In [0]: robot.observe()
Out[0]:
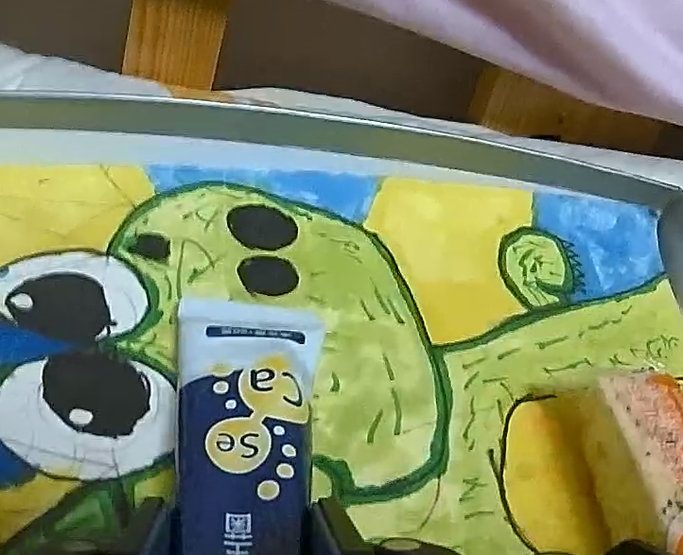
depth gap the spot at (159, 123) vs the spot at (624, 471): 8 cm
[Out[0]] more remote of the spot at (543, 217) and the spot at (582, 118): the spot at (582, 118)
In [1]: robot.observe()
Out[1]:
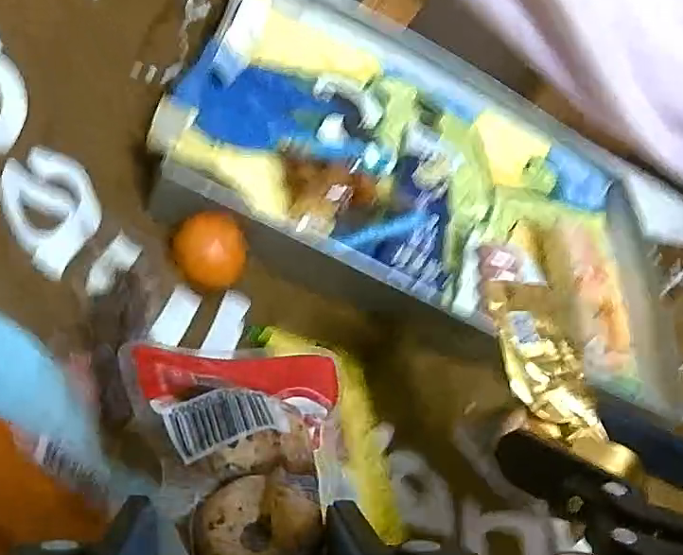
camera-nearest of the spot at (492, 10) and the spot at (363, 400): the spot at (363, 400)
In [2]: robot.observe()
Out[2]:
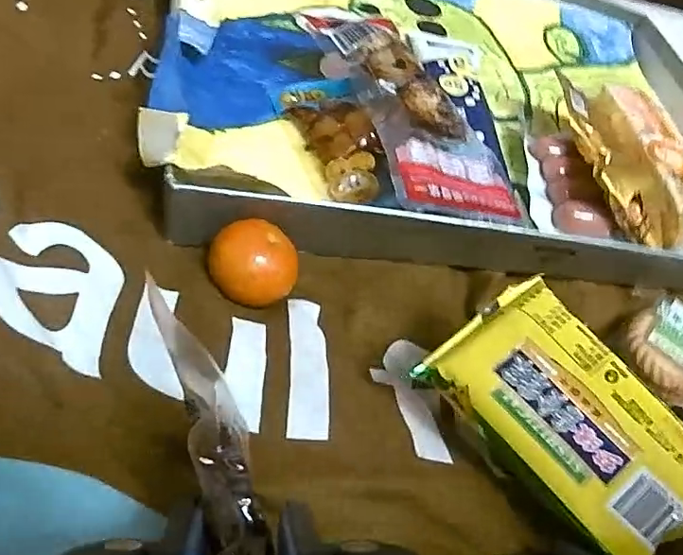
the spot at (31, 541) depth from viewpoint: 14 cm
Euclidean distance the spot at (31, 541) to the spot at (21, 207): 12 cm
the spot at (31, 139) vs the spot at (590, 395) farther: the spot at (31, 139)
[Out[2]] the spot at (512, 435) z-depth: 20 cm
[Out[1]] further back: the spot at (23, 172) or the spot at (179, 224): the spot at (179, 224)
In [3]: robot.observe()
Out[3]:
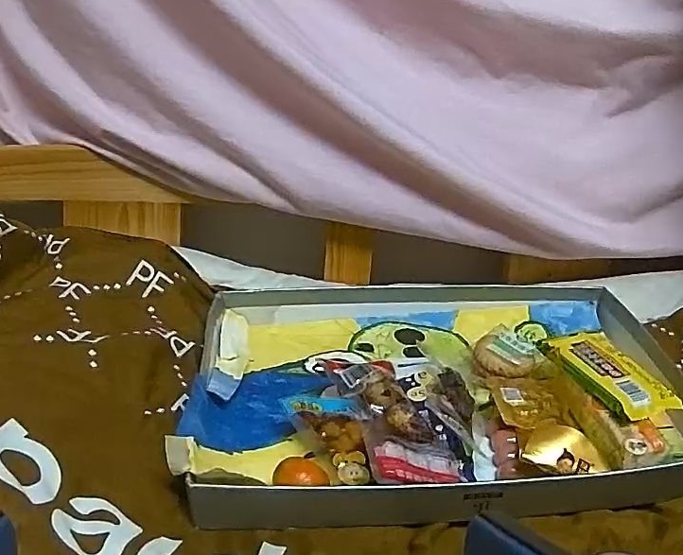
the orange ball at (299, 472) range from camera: 38 cm
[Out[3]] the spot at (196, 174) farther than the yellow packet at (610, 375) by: 17 cm
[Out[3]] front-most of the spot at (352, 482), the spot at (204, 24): the spot at (352, 482)
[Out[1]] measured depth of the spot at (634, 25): 56 cm
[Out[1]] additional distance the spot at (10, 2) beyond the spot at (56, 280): 4 cm
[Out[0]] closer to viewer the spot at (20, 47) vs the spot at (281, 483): the spot at (281, 483)
